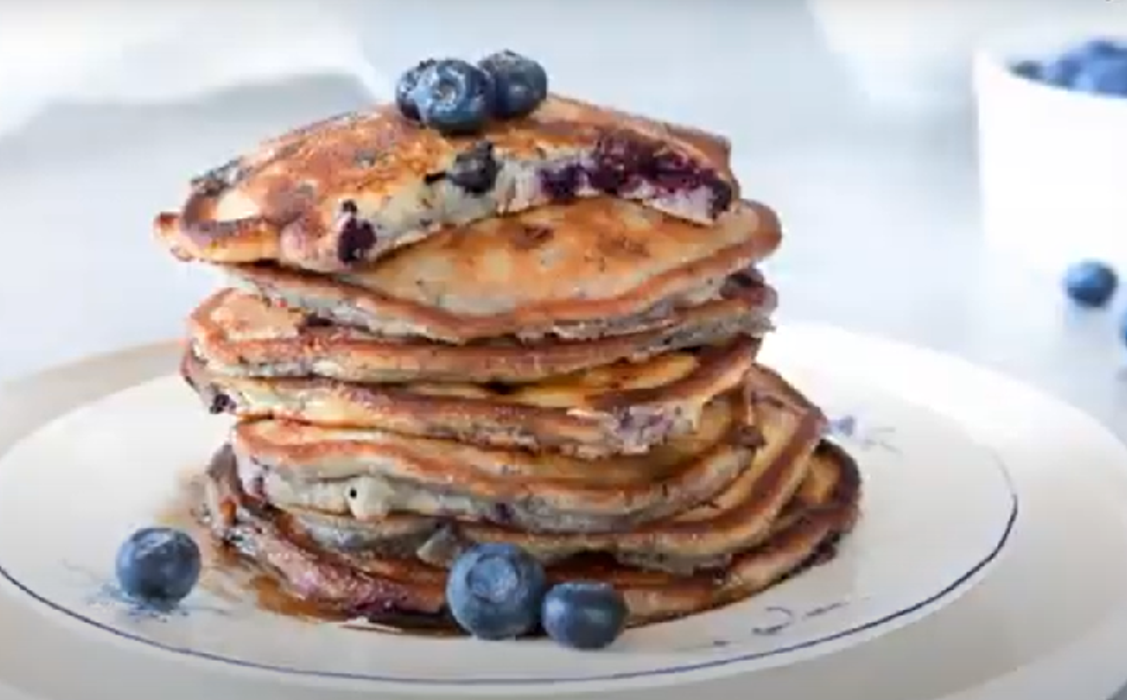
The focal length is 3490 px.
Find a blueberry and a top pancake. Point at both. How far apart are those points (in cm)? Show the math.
Blueberry: at (496, 590), depth ≈ 53.1 cm
Top pancake: at (414, 193), depth ≈ 55.1 cm
Offset in the image plane ≈ 6.3 cm
Depth offset = 55.1 - 53.1 = 2.0 cm
Distance = √(offset in the image plane² + depth offset²) = √(6.3² + 2.0²) = 6.6 cm
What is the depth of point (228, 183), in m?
0.58
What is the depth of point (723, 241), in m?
0.57
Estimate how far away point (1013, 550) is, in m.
0.57
